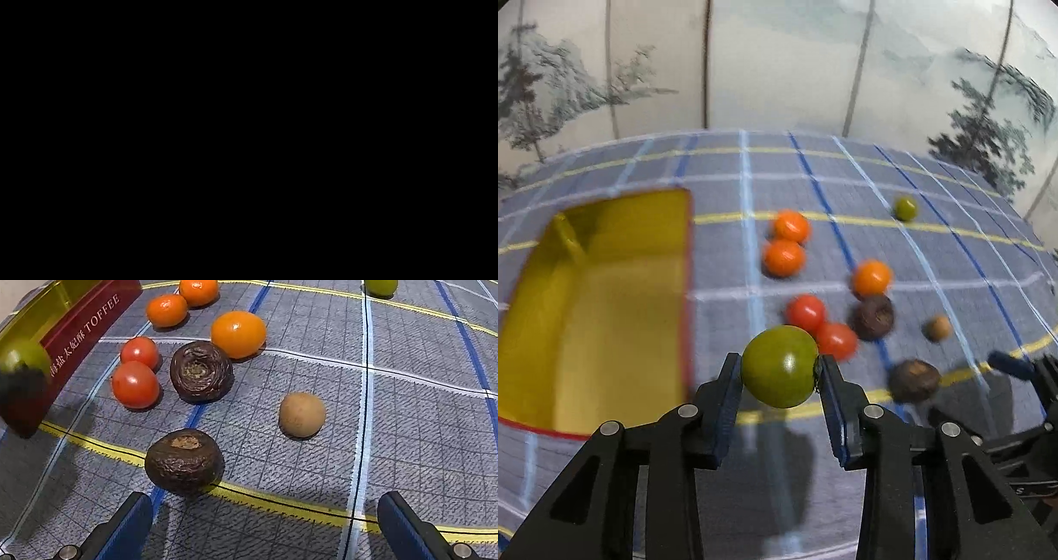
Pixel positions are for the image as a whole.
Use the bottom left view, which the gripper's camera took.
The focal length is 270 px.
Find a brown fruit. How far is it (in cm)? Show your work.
Location: (302, 415)
Opposite edges: (278, 416), (326, 416)
Apparent size = 326 − 278 = 48 px
Actual size ≈ 2.6 cm
Distance from the camera = focal length × actual size ÷ apparent size = 270 × 2.6 ÷ 48 = 14.6 cm
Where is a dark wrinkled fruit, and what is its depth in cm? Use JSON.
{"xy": [184, 462], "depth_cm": 12.0}
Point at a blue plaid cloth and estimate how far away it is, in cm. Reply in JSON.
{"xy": [421, 403], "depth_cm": 16.1}
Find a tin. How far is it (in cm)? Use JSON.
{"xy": [92, 324], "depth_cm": 22.5}
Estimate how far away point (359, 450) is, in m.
0.146
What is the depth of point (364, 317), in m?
0.220
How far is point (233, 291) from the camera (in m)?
0.265
